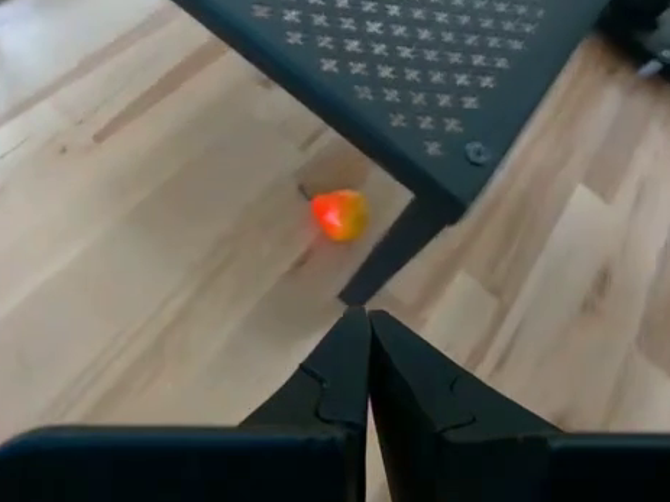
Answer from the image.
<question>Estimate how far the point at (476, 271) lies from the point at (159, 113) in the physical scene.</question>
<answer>9.2 inches</answer>
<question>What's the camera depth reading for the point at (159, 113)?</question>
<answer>11.7 inches</answer>
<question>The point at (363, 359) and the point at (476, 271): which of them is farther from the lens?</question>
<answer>the point at (476, 271)</answer>
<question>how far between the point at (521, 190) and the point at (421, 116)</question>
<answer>8.7 inches</answer>
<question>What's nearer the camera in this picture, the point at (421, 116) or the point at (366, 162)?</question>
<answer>the point at (421, 116)</answer>
